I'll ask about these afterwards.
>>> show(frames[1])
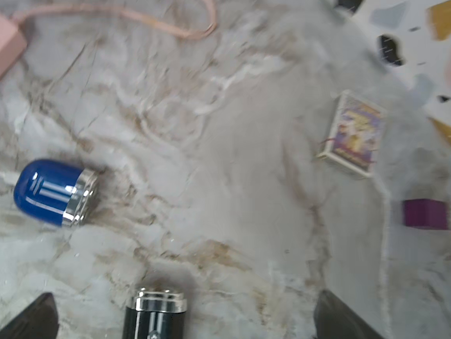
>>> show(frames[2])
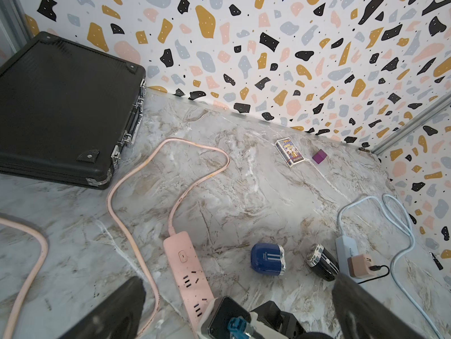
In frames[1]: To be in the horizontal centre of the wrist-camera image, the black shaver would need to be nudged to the right.
